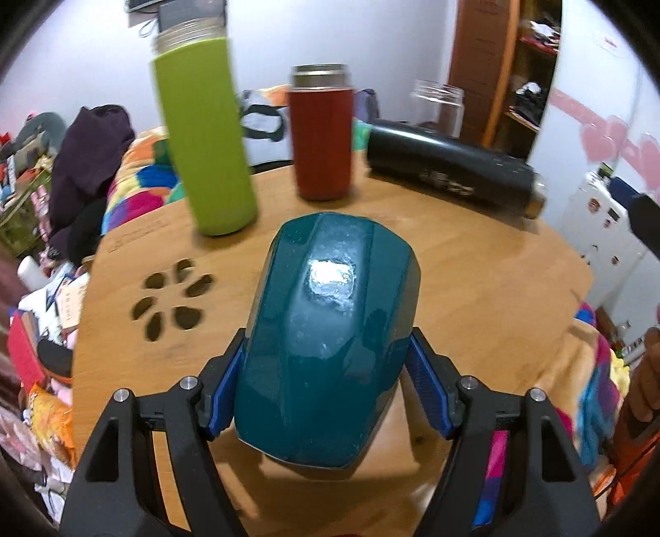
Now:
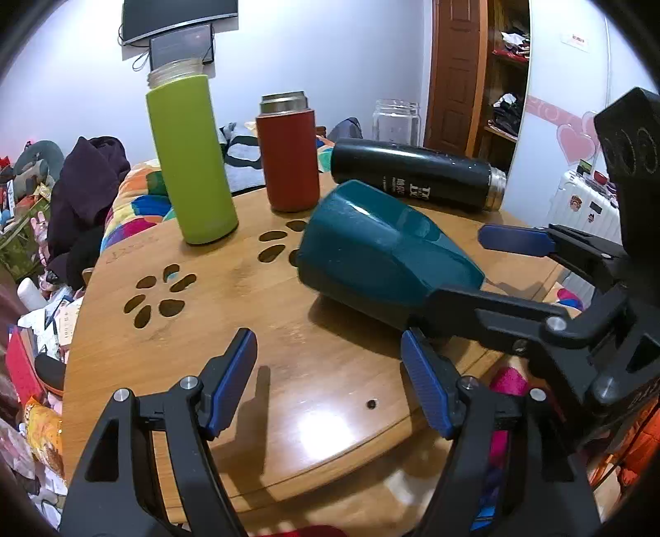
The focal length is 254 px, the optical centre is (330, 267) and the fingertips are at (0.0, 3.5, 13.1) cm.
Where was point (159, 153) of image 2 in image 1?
[168, 129]
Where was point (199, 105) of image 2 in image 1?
[217, 74]
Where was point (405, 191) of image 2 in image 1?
[443, 186]
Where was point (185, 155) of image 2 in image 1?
[200, 131]
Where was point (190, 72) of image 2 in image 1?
[206, 34]
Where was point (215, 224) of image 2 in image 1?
[234, 214]
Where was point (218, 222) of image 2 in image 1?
[236, 210]
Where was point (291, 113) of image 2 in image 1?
[327, 90]
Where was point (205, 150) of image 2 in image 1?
[222, 125]
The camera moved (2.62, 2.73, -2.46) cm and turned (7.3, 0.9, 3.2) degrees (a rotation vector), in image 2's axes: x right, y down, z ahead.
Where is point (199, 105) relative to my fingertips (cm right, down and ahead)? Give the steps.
In image 1: (217, 74)
Lens distortion: large, but it has little effect on this depth
Without the rotation = (217, 74) rotated by (-7.3, -0.9, -3.2) degrees = (213, 126)
Shift in y = 126 - 105 = 21 px
Pixels from centre = 126 - 267 = -141 px
Depth = (focal length * move down - pixels from centre * move ahead) / shift = (254 * 2.73 - (-141) * (-2.46)) / 21 = (693.42 - 346.86) / 21 = 346.56 / 21 = 16.5 cm
Right of the camera ~ -11.3 cm
Down from the camera ~ -13.9 cm
From the fingertips = (right, down, depth) - fingertips = (-11.3, -13.9, 16.5) - (0.0, 3.5, 13.1) = (-11.3, -17.4, 3.4) cm
Would the fingertips close on that exact spot? no
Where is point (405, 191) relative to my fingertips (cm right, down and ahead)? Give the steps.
In image 1: (443, 186)
Lens distortion: too large to triangulate
Estimated depth ~ 28.0 cm
Right of the camera ~ 8.8 cm
Down from the camera ~ -8.8 cm
From the fingertips = (right, down, depth) - fingertips = (8.8, -8.8, 28.0) - (0.0, 3.5, 13.1) = (8.8, -12.3, 14.9) cm
Would the fingertips close on that exact spot? no
